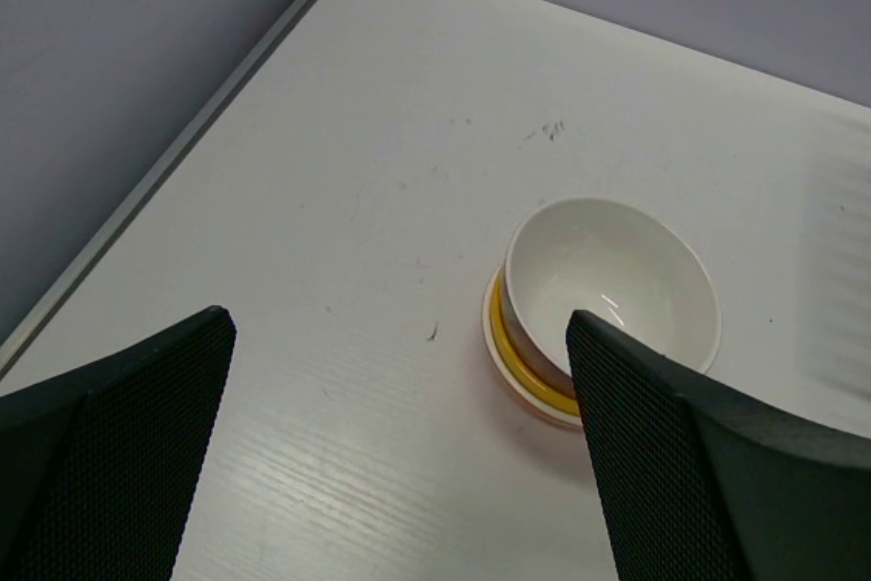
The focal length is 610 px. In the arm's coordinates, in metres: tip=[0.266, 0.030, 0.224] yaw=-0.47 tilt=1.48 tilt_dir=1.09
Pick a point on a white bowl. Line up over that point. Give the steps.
White bowl: pixel (600, 256)
Going straight down, the gripper lands at: (364, 505)
Gap right in the picture ≈ 0.124 m
Gap up in the picture ≈ 0.124 m
Picture right, in the arm's axes = (cos(yaw), sin(yaw)) = (cos(-0.47), sin(-0.47)) = (0.892, -0.453)
Picture up, in the arm's axes = (-sin(yaw), cos(yaw)) = (0.453, 0.892)
Move = gap right × picture right + gap up × picture up = 0.124 × (0.892, -0.453) + 0.124 × (0.453, 0.892) = (0.167, 0.054) m
New position = tip + move = (0.266, 0.030) + (0.167, 0.054) = (0.433, 0.084) m
Length of the move = √(0.167² + 0.054²) = 0.176 m
Lined up before the move (within 0.02 m)? 0.176 ≥ 0.02, so no
